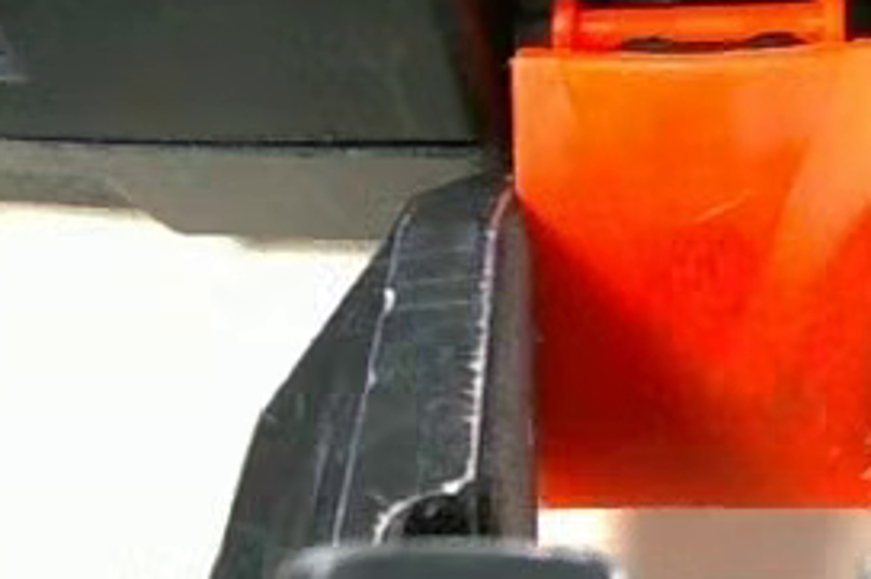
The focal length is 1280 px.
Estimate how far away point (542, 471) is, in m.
0.097
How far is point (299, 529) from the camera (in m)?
0.061
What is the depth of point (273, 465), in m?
0.065
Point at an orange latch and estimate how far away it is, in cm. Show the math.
Location: (702, 148)
Endpoints: (701, 7), (701, 503)
Apparent size = 503 − 7 = 496 px
Physical size ≈ 3.7 cm
Depth = focal length × physical size ÷ apparent size = 1280 × 3.7 ÷ 496 = 9.5 cm
